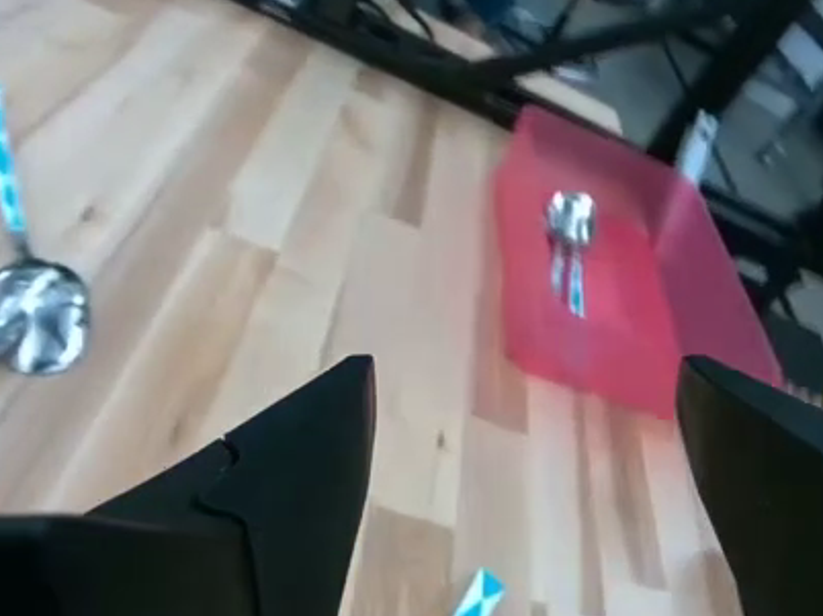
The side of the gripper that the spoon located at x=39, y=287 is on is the left.
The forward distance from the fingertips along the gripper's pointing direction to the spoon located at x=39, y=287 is 18.8 centimeters.
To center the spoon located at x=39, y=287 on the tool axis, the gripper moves 21.0 centimeters to the left and 5.7 centimeters down.
